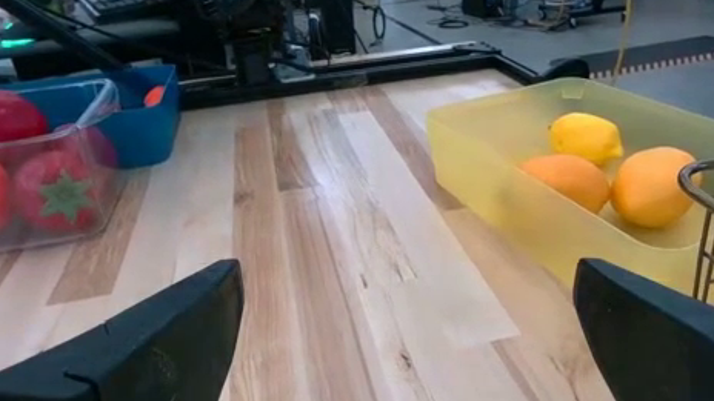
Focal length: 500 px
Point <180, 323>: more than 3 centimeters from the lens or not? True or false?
True
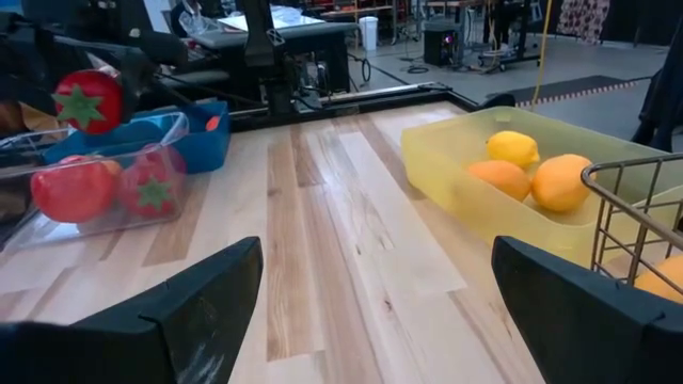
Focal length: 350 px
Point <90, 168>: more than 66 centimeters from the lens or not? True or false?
False
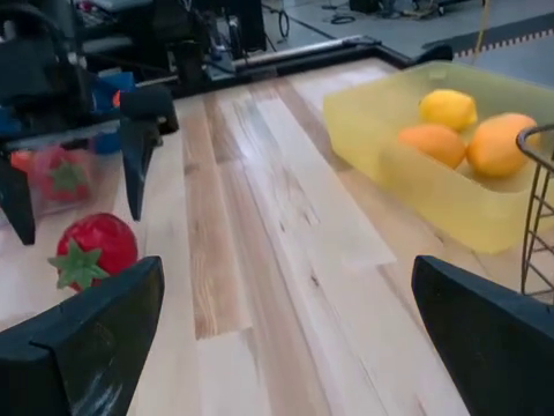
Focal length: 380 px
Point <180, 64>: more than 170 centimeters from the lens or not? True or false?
False
